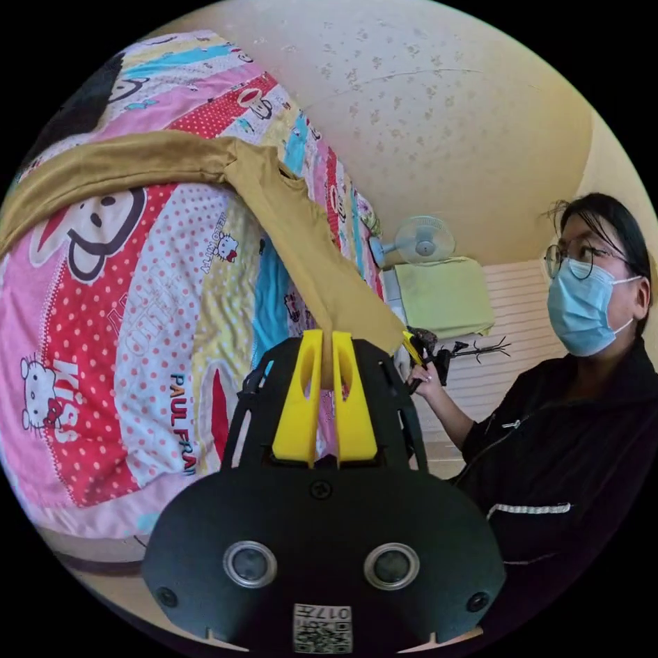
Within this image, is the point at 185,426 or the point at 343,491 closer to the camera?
the point at 343,491

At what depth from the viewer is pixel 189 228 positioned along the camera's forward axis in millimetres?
255

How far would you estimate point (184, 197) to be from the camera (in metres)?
0.240

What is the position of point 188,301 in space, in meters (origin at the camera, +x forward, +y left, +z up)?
(0.252, 0.214, 0.044)

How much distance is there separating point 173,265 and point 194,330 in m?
0.106

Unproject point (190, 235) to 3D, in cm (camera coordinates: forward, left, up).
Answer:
(25.8, 23.1, 15.7)

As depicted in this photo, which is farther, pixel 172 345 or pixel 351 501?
pixel 172 345

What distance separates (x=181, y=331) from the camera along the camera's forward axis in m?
0.236

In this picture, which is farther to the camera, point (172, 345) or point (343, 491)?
point (172, 345)

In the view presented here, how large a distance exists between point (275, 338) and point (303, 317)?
0.408 ft

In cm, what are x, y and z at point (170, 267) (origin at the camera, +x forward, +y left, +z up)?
(22.9, 23.6, 9.5)

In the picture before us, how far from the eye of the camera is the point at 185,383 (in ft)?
0.742

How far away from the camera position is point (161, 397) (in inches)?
7.48

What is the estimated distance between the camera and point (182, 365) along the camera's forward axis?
22.9 cm

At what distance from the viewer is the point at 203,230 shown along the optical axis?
11.04 inches

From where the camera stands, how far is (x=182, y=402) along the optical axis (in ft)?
0.703

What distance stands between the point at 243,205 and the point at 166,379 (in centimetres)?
37.7

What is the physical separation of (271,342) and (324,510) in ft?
1.232

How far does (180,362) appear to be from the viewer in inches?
8.95

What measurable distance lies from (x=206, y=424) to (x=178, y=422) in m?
0.044

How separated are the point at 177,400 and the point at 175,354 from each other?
63 mm
